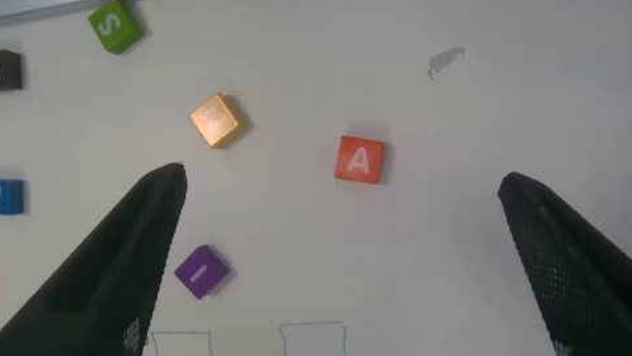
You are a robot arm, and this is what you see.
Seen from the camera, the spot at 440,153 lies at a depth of 12.0 inches.
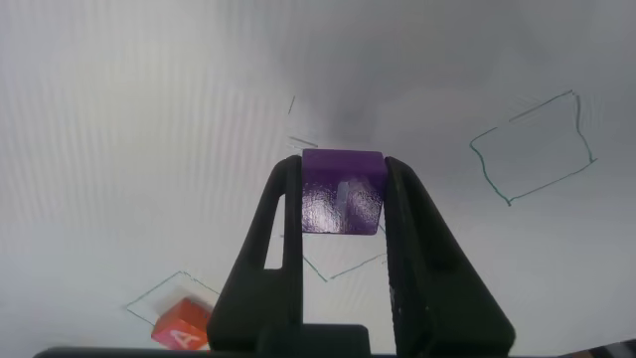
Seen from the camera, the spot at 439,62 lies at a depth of 5.5 inches.
